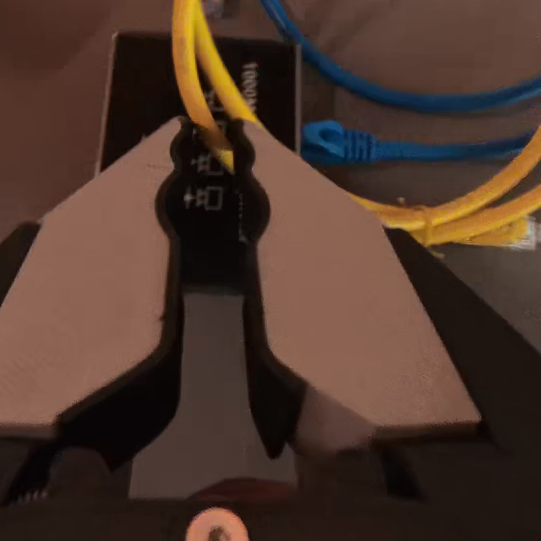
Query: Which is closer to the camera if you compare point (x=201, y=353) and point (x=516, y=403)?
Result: point (x=516, y=403)
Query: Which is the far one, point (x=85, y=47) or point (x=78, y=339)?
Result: point (x=85, y=47)
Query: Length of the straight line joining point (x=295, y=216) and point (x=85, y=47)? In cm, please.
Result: 13.9
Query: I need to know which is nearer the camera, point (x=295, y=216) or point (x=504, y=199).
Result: point (x=295, y=216)
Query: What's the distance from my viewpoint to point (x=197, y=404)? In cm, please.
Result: 17.9
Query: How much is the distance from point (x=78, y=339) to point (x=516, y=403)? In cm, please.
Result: 5.7
